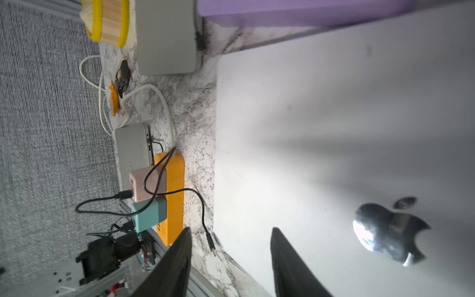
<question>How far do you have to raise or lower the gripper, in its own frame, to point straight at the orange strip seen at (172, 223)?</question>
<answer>Down: 16.0 centimetres</answer>
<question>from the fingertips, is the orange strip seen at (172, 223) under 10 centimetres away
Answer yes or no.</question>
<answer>No</answer>
